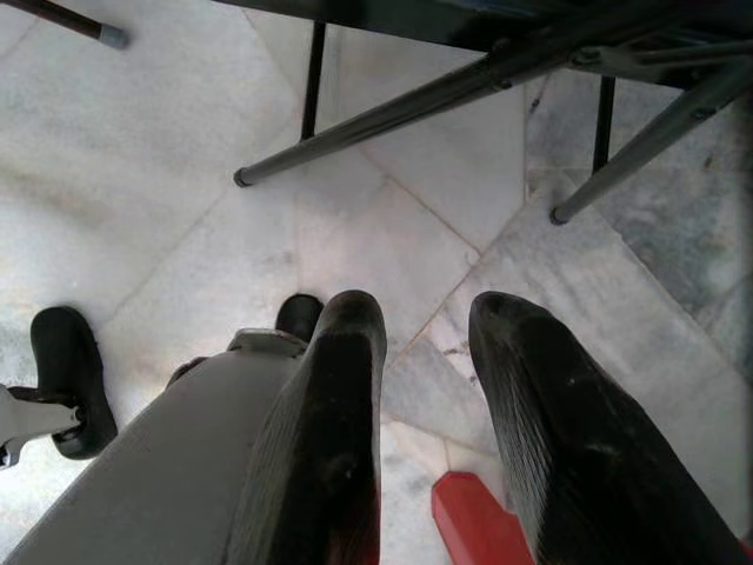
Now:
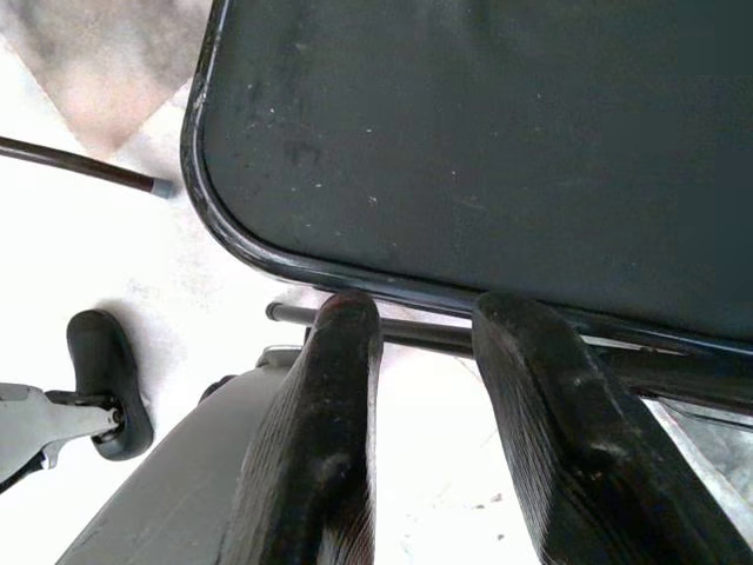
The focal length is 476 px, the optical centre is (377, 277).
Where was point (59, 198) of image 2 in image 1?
[2, 50]
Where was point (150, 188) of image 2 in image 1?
[97, 35]
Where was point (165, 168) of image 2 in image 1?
[117, 15]
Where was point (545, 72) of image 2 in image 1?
out of view
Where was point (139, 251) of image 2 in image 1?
[94, 105]
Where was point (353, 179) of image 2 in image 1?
out of view
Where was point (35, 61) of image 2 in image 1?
out of view
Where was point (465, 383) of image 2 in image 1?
[433, 228]
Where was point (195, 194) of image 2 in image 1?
out of view
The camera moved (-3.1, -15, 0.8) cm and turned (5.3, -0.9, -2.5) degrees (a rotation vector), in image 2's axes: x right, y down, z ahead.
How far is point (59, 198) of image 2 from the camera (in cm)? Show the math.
Same point in image 1: (2, 50)
Lens distortion: small
Corrected for the turn = (2, 50) rotated by (-5.3, 0.9, 2.5) degrees = (37, 89)
Disparity in y = 89 − 198 = -109 px
Pixels from centre = 89 − 277 = -188 px
Depth = (focal length × move down − pixels from centre × move ahead) / disparity = (476 × (-15) − (-188) × 0.8) / (-109) = (-7140 − (-150.4)) / (-109) = -6989.6 / (-109) = 64.1 cm
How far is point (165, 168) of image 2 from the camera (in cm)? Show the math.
Same point in image 1: (117, 15)
Lens distortion: small
Corrected for the turn = (117, 15) rotated by (-5.3, 0.9, 2.5) degrees = (148, 61)
Disparity in y = 61 − 168 = -107 px
Pixels from centre = 61 − 277 = -216 px
Depth = (focal length × move down − pixels from centre × move ahead) / disparity = (476 × (-15) − (-216) × 0.8) / (-107) = (-7140 − (-172.8)) / (-107) = -6967.2 / (-107) = 65.1 cm
